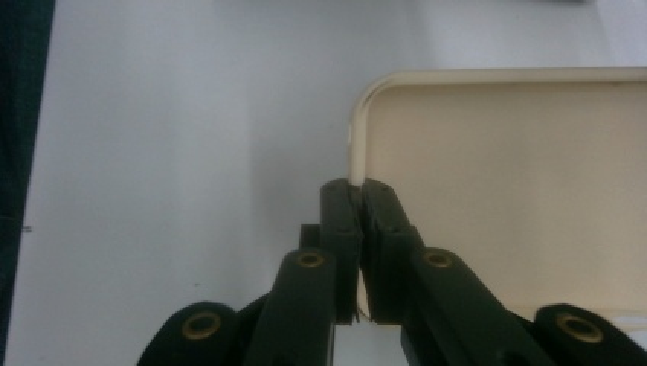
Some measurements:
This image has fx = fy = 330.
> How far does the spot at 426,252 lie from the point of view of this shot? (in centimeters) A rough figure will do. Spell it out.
Seven centimetres
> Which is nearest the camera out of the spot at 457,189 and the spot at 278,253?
The spot at 457,189
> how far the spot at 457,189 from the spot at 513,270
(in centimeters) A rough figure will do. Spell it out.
Five centimetres
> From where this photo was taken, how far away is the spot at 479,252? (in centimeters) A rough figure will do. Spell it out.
Fourteen centimetres
